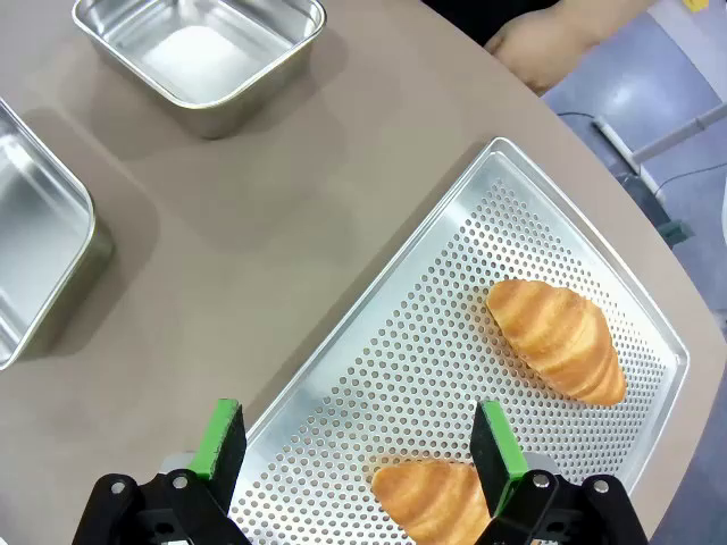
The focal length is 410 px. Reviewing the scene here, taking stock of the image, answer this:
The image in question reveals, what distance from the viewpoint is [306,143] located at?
0.900ft

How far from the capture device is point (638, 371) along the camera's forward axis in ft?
1.009

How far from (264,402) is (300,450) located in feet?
0.126

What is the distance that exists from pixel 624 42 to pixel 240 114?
2373 millimetres

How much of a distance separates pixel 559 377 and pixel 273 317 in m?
0.197

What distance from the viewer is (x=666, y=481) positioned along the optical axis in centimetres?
30.2

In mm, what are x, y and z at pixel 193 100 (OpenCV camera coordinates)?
(-124, -131, 262)

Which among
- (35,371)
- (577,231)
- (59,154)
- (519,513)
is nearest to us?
(519,513)

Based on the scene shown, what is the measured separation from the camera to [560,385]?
26.2cm

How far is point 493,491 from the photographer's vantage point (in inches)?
4.02

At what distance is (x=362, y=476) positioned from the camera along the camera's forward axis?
249mm

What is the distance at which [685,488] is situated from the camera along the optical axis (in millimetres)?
1312

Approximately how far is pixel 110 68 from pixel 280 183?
180 millimetres

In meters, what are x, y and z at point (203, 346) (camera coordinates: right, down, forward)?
(-0.101, 0.042, 0.243)

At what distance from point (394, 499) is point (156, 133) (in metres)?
0.292

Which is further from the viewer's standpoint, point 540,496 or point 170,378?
point 170,378

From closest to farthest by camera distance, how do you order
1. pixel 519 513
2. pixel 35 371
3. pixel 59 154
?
1. pixel 519 513
2. pixel 35 371
3. pixel 59 154

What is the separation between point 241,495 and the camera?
0.232m

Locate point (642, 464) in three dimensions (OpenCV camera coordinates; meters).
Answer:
(0.254, 0.169, 0.287)

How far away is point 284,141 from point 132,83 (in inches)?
5.29

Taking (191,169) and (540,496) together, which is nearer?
(540,496)

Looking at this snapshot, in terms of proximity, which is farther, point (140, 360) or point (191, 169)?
point (191, 169)

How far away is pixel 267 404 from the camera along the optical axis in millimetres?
245
